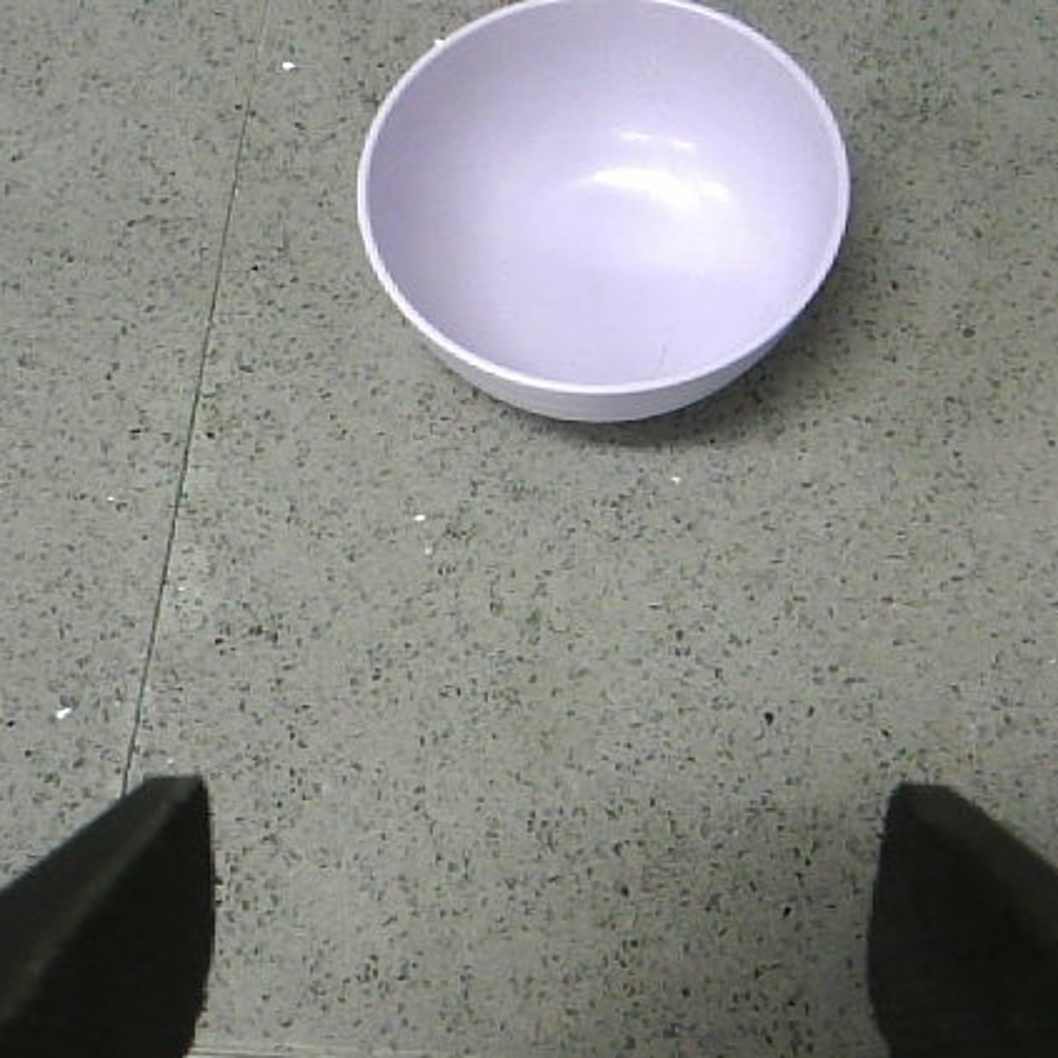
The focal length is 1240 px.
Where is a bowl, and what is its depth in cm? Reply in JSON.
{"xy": [601, 188], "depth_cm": 39.0}
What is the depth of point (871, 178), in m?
0.41
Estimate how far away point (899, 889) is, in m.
0.12
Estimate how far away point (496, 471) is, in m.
0.37
